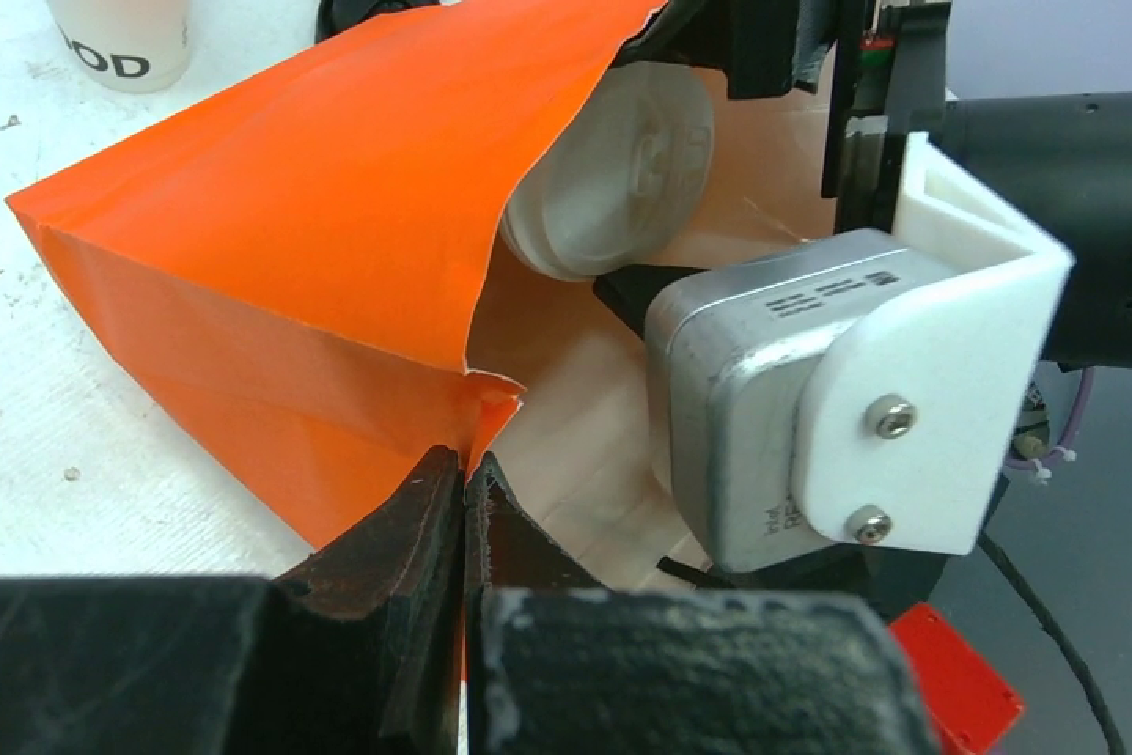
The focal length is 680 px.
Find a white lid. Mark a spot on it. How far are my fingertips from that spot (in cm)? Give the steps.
Where the fingertips would meet: pixel (465, 463), depth: about 14.9 cm
White lid: pixel (601, 205), depth: about 23.7 cm
Forward = object depth - fingertip depth = 23.7 - 14.9 = 8.8 cm
Right of the fingertips: about 4.5 cm
Down from the fingertips: about -8.0 cm
Distance = sqrt(forward^2 + right^2 + down^2) = sqrt(8.8^2 + 4.5^2 + (-8.0)^2) = 12.7 cm
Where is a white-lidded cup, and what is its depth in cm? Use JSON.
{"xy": [123, 35], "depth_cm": 34.3}
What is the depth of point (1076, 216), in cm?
12.6
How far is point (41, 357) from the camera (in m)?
0.328
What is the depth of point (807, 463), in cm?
8.8
